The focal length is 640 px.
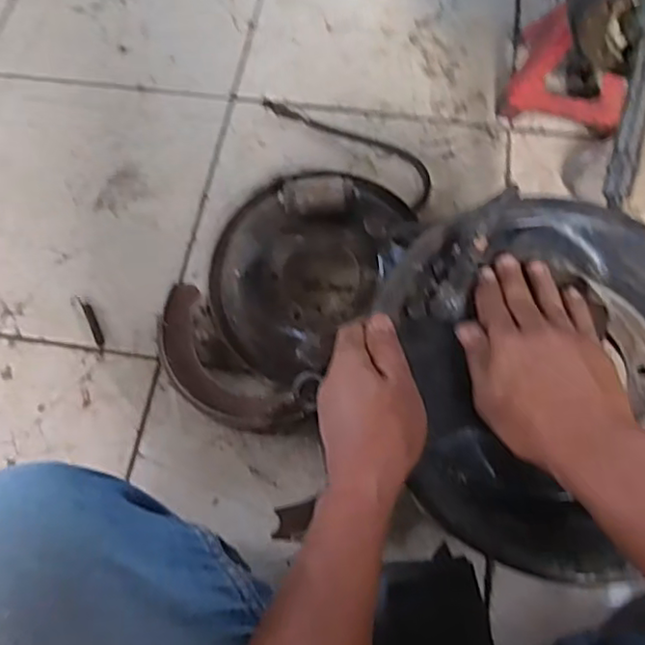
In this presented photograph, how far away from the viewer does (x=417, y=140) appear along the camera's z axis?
888 mm

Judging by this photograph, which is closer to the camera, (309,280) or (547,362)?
(547,362)

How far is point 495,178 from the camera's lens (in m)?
0.855

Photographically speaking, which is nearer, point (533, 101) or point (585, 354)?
point (585, 354)

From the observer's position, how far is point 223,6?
38.49 inches

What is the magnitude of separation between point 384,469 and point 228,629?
119mm

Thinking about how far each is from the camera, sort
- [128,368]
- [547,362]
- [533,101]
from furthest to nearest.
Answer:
[533,101]
[128,368]
[547,362]

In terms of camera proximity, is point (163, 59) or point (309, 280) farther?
point (163, 59)

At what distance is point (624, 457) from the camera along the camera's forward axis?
35.9 centimetres

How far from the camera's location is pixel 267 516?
0.724 m

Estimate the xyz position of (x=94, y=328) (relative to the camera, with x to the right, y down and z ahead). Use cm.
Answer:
(-28.6, 0.6, 80.2)

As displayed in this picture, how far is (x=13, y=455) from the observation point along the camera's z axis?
757 mm

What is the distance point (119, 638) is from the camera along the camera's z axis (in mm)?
306

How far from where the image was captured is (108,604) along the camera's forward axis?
1.008ft

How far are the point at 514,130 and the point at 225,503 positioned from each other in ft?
2.069

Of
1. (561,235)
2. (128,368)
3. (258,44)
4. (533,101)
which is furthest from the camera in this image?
(258,44)

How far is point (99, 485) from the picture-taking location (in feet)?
1.127

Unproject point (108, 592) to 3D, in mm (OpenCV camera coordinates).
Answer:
(-100, 126, 309)

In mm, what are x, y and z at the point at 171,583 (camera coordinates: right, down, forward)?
(-76, 131, 333)

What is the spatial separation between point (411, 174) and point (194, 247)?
31.0 cm

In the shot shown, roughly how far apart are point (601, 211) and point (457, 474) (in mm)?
228

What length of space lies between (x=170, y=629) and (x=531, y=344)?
260 mm

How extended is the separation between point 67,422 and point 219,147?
0.416 metres
